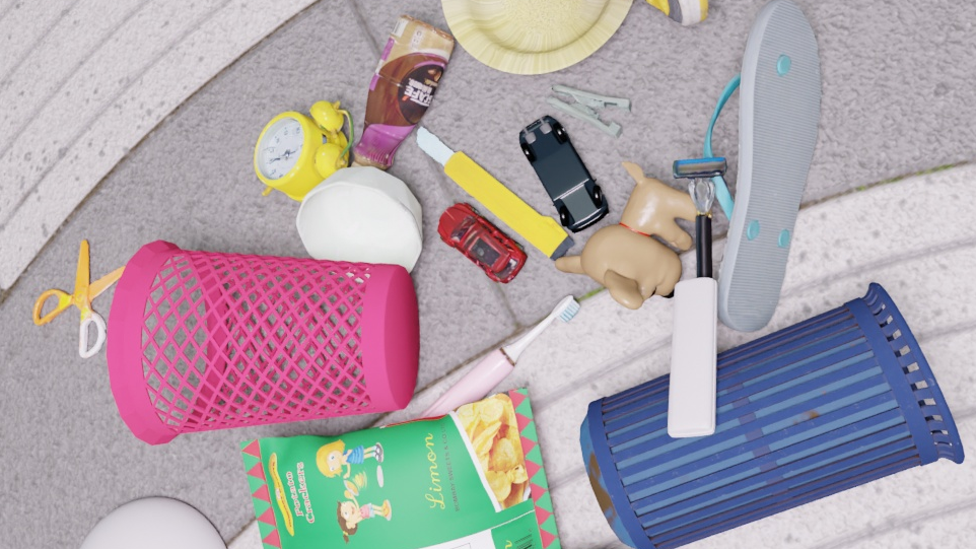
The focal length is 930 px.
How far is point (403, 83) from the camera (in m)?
0.852
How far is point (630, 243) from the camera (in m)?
0.728
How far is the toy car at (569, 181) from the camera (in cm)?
83.4
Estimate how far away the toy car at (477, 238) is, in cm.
85.0
